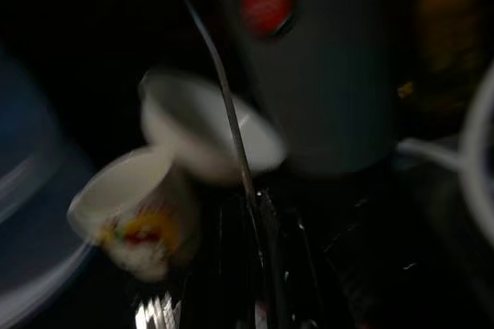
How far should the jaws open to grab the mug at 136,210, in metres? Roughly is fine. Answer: 0.09 m
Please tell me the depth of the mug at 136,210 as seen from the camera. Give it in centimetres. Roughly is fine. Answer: 29 cm
